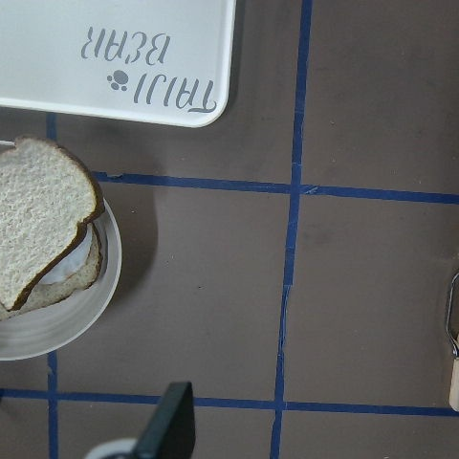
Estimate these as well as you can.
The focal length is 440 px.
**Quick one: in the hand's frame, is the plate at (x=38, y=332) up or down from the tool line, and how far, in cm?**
7.9 down

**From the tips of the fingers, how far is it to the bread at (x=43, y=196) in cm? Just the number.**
30.7

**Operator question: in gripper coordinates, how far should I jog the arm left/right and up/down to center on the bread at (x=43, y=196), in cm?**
21.6 to the left, then 6.2 up

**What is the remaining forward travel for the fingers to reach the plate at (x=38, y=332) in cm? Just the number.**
28.3

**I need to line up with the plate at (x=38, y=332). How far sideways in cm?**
27.1 to the left

